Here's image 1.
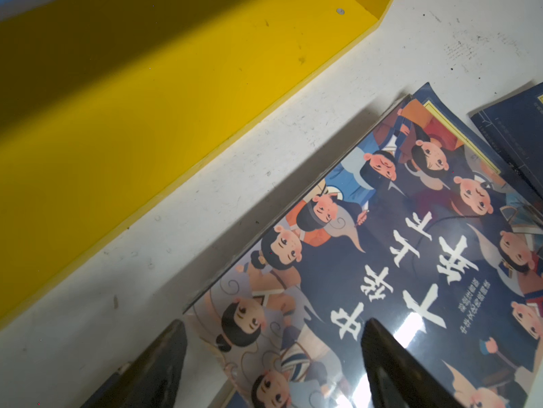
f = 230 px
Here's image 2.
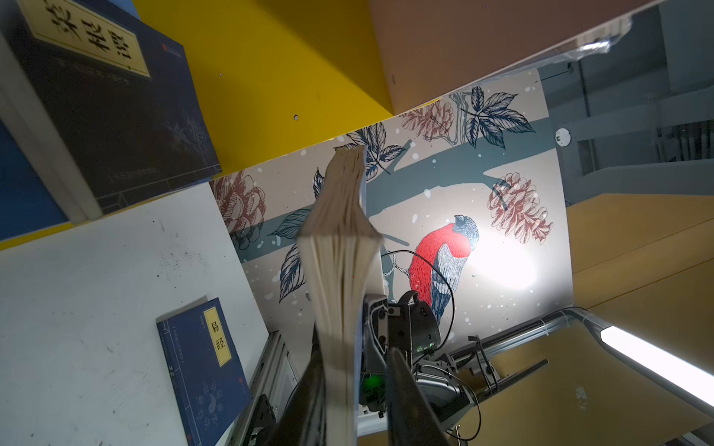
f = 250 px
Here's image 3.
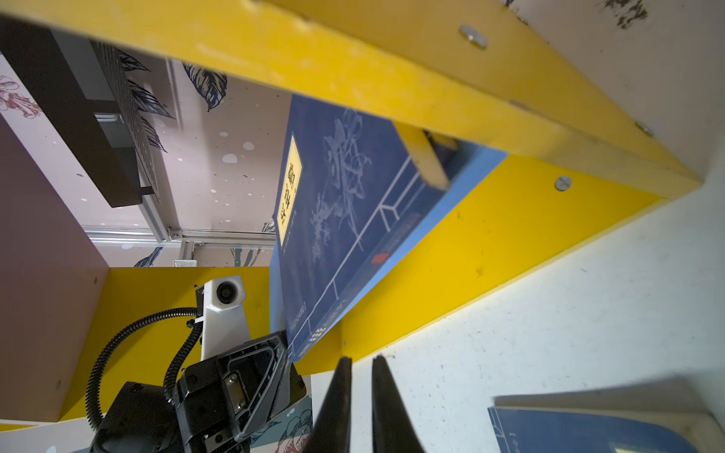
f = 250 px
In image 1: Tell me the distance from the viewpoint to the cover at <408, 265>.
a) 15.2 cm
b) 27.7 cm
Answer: a
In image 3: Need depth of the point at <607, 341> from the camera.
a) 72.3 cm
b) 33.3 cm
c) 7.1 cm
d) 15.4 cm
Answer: d
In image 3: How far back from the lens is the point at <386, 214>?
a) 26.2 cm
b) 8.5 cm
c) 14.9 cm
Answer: b
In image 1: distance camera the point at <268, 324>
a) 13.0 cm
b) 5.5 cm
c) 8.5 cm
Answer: a
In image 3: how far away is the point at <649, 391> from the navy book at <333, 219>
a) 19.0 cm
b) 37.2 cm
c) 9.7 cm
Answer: a
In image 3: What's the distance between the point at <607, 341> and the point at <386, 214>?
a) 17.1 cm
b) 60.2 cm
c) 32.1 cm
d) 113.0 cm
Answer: a
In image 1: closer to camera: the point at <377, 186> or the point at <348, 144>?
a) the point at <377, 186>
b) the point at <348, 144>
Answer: a
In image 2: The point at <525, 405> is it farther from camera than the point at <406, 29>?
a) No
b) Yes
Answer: b
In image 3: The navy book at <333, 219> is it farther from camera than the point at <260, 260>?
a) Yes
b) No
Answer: b
